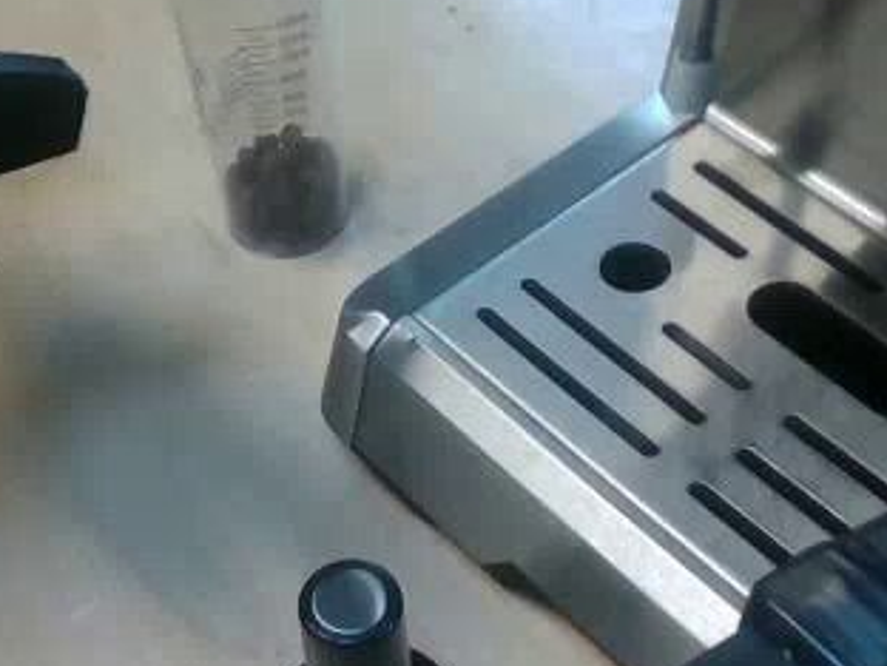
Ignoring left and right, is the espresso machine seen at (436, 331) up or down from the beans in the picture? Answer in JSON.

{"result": "down"}

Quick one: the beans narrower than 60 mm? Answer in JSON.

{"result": true}

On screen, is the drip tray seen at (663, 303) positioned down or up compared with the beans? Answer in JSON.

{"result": "down"}

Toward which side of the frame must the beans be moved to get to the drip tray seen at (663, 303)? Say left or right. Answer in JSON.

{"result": "right"}

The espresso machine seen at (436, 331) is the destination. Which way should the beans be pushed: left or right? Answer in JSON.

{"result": "right"}

